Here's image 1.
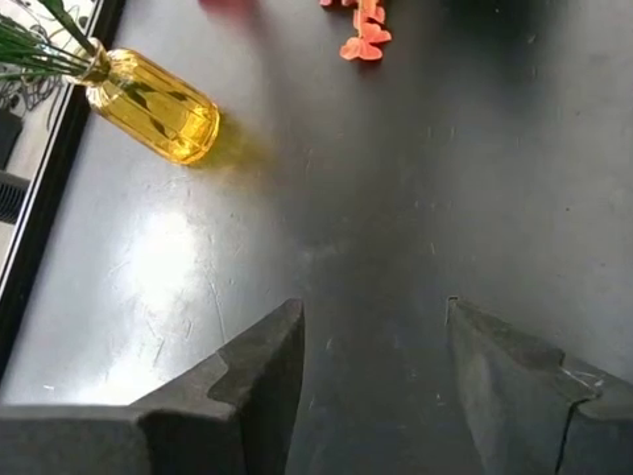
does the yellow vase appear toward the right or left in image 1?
left

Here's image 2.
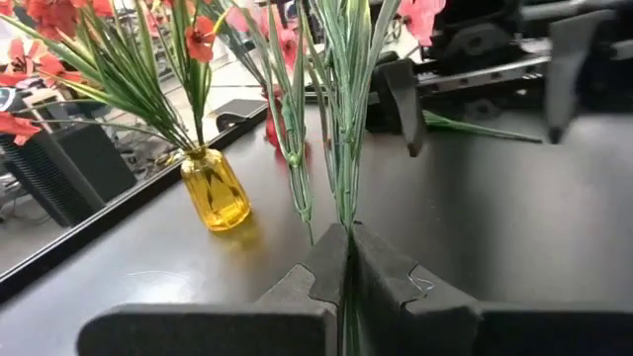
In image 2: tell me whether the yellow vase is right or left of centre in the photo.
left

